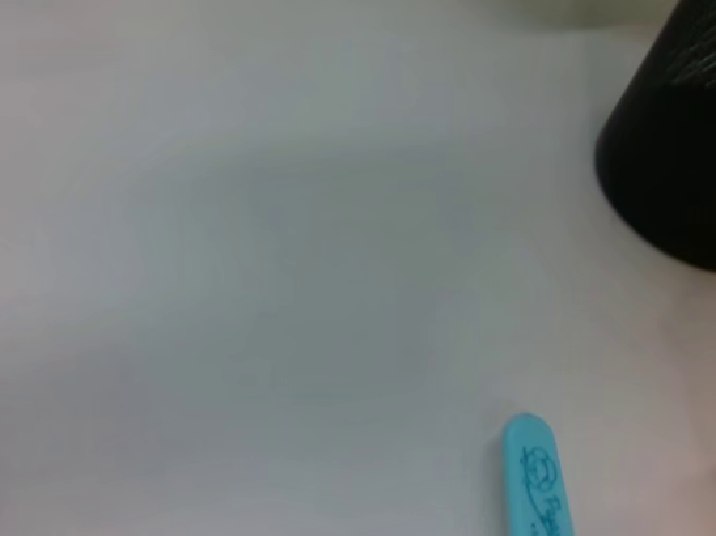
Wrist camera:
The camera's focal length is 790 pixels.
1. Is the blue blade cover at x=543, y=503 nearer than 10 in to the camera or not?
Yes
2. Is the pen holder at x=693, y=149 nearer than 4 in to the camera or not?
No
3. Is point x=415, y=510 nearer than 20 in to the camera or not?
Yes
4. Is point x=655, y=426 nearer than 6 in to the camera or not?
No
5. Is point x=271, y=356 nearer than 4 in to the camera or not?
No
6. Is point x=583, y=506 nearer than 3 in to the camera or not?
No
